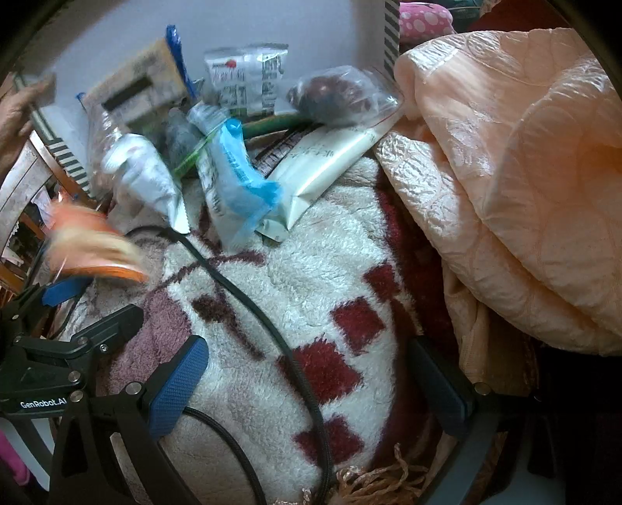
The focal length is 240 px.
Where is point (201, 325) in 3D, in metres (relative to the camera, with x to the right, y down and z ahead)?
(-0.054, 0.029, 0.112)

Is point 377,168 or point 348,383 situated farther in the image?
point 377,168

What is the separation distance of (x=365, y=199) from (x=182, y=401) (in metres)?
0.146

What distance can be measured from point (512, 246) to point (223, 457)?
0.499 feet

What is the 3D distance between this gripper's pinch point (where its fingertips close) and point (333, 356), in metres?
0.032

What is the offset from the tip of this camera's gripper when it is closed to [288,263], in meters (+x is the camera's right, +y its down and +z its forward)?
(-0.011, -0.039, -0.007)

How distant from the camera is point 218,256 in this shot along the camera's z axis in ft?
0.427

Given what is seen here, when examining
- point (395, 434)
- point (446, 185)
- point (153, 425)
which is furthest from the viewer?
point (446, 185)

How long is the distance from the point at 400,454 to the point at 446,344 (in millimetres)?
58

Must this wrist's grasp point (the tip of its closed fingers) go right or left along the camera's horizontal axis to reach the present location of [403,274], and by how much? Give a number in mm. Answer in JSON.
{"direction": "right", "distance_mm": 51}

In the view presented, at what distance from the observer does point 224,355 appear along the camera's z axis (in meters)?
0.104

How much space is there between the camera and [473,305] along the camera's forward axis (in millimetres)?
98

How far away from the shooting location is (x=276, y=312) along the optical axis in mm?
110

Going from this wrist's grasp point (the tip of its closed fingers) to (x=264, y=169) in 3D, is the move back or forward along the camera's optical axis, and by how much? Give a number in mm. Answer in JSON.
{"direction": "forward", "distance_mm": 23}

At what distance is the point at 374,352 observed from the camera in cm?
10.0

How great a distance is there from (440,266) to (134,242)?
0.219 m

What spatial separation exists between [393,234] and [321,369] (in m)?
0.085

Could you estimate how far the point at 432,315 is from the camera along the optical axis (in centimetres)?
11.0

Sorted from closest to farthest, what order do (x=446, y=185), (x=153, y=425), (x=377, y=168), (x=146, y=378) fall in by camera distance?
(x=153, y=425) < (x=146, y=378) < (x=446, y=185) < (x=377, y=168)

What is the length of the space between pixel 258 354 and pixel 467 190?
139mm

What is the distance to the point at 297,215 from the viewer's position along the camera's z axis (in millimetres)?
124

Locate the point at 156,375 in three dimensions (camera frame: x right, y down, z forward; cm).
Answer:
(-5.8, 4.1, 7.2)

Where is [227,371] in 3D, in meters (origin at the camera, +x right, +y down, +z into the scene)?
(-0.037, 0.049, 0.100)

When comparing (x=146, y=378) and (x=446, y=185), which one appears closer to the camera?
(x=146, y=378)

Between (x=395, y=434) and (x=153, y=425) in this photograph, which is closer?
(x=153, y=425)

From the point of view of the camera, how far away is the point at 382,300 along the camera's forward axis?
4.51 inches

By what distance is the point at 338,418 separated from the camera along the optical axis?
85mm
